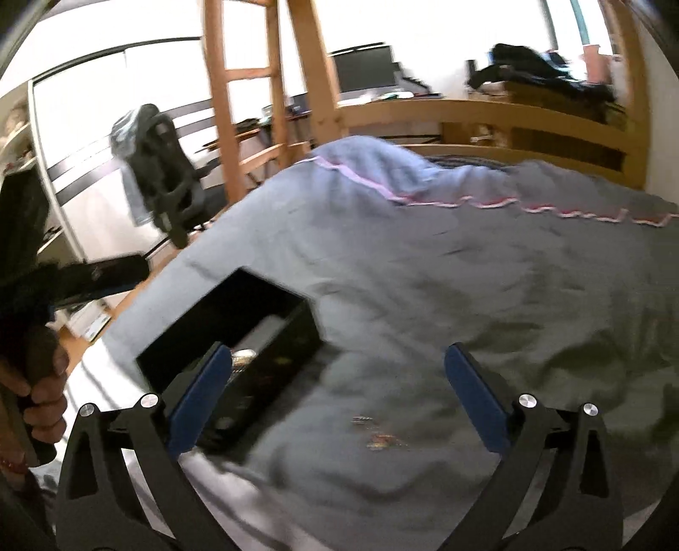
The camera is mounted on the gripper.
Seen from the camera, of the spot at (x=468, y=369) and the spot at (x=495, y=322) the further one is the spot at (x=495, y=322).
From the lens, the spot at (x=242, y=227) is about 40.3 cm away.
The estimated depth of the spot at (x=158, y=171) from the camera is 104.9 cm.
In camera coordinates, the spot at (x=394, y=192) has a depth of 46.9 cm.
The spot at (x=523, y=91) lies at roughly 49.4 cm from the camera.
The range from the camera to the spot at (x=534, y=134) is 56.1 cm.
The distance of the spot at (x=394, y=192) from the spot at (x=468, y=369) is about 43.1 cm.
